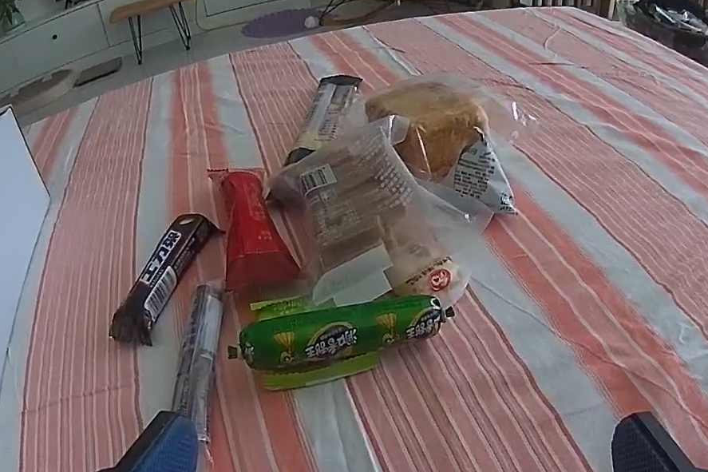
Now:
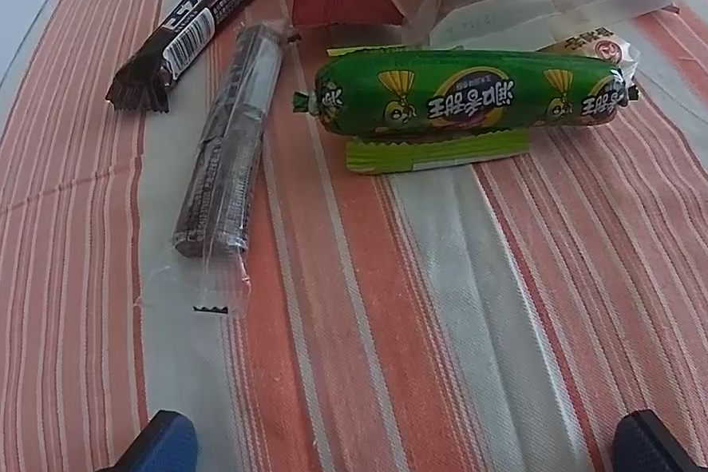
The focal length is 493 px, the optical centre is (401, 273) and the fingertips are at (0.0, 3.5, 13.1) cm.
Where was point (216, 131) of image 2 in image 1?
[185, 367]
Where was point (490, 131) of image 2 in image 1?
[351, 357]
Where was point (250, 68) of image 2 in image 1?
[201, 322]
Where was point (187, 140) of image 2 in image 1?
[167, 368]
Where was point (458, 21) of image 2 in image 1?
[329, 281]
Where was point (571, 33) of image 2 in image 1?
[411, 271]
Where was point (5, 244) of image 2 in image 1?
[48, 430]
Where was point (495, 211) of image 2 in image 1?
[357, 408]
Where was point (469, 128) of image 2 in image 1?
[336, 358]
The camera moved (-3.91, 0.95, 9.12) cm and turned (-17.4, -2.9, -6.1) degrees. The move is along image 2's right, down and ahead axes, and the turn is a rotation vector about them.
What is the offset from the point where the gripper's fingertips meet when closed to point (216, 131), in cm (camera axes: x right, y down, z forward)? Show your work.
Match in image 1: (185, 367)
Lens distortion: too large to triangulate
Estimated depth ≈ 13.8 cm
Right of the camera ≈ -5.6 cm
Down from the camera ≈ -4.3 cm
From the fingertips = (right, down, depth) - fingertips = (-5.6, -4.3, 13.8) - (0.0, 3.5, 13.1) = (-5.6, -7.8, 0.7) cm
Would the fingertips close on that exact spot? no
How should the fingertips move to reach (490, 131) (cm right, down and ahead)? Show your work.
Match in image 1: (351, 357)
Lens distortion: small
Without the rotation = (351, 357) rotated by (17.4, 2.9, 6.1) degrees = (376, 202)
Shift in x = 376 - 490 = -114 px
Pixels from centre = 376 - 401 = -25 px
Depth = (focal length × move right - pixels from centre × move ahead) / shift = (493 × (-3.91) - (-25) × 9.12) / (-114) = (-1927.63 - (-228)) / (-114) = -1699.63 / (-114) = 14.9 cm
Right of the camera ≈ 2.8 cm
Down from the camera ≈ -4.5 cm
From the fingertips = (right, down, depth) - fingertips = (2.8, -4.5, 14.9) - (0.0, 3.5, 13.1) = (2.8, -8.0, 1.8) cm
Would the fingertips close on that exact spot? no
